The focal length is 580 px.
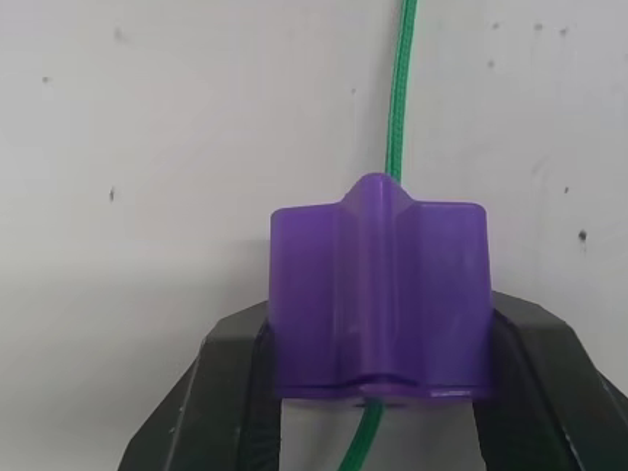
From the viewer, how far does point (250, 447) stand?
0.065m

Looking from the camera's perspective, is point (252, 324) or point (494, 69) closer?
point (252, 324)

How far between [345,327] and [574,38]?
0.281 feet

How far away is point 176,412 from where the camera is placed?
67 mm

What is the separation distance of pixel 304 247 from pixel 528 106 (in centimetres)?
6.2

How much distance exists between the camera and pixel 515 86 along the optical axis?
0.120m

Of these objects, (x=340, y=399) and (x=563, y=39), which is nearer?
(x=340, y=399)

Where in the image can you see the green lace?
(401, 61)

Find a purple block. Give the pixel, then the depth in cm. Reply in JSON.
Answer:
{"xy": [380, 295], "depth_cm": 7.7}

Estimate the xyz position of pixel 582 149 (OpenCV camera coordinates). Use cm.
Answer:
(5.4, -1.7, 11.5)

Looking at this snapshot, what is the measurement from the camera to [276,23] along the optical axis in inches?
5.02

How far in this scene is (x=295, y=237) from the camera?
8.9cm

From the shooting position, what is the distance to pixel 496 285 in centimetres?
10.9

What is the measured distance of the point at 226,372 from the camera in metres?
0.070

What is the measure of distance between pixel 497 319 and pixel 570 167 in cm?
5.0

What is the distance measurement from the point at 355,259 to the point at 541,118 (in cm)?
6.2

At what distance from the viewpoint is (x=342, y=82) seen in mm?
122

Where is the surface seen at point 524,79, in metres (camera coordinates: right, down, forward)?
(0.044, -0.033, 0.120)

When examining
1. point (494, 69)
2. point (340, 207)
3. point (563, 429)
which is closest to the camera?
point (563, 429)
